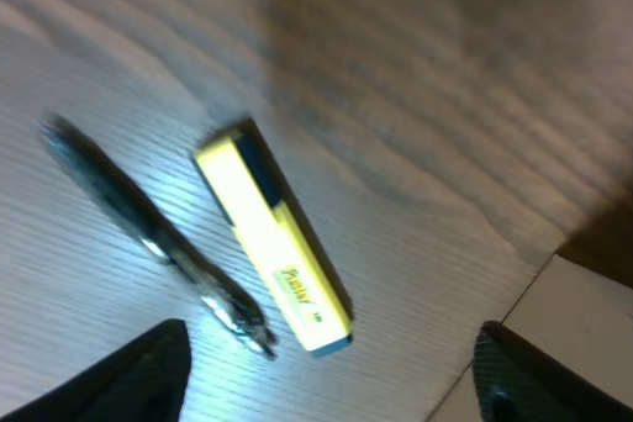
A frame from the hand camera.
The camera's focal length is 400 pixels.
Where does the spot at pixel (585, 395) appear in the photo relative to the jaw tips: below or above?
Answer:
below
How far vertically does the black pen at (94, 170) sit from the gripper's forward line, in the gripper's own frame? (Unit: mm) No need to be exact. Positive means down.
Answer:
-14
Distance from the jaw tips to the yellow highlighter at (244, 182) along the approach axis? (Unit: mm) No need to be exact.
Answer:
73
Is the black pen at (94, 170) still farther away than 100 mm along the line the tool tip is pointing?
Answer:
no
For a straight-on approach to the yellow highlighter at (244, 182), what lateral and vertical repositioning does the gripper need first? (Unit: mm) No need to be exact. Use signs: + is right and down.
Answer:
[-32, -10]
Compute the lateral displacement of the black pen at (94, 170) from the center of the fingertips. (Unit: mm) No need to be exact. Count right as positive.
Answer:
-92
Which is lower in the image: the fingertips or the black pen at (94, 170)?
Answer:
the fingertips
